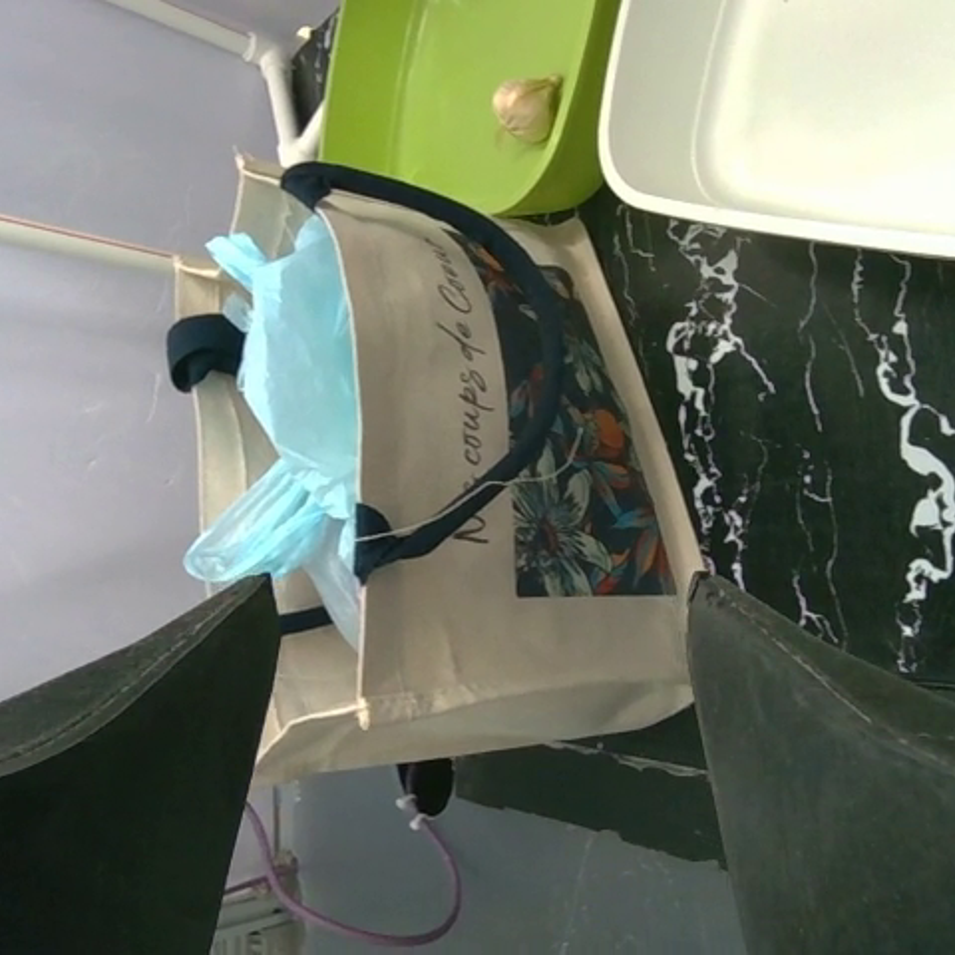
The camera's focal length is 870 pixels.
required lateral move for the navy handle at pixel x=311, y=180: Left.
forward fingertip travel left to the navy handle at pixel x=311, y=180: 11.9 inches.
the bag at pixel x=528, y=552 horizontal side vs hand: Right.
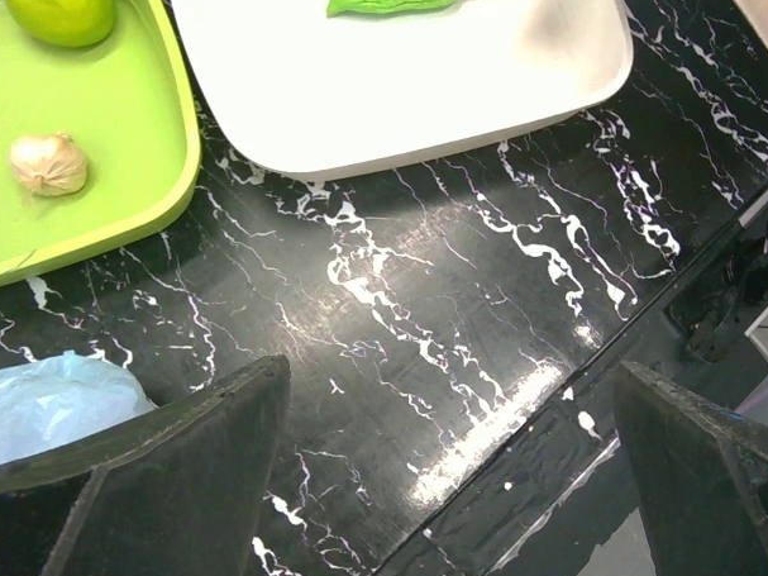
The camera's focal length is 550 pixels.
required lateral move for the white tray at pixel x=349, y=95: Left.
forward fingertip travel left to the garlic bulb: 10.2 inches.
the garlic bulb horizontal side vs hand: Left.
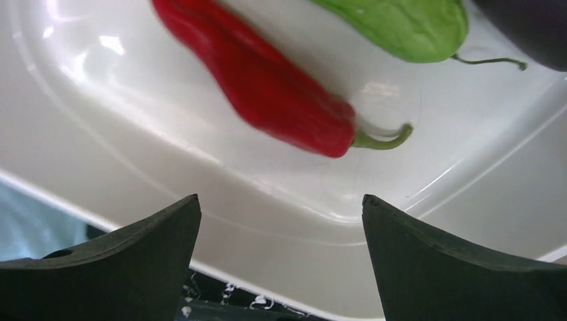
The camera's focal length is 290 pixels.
forward fingertip travel left to the red pepper: 1.9 inches.
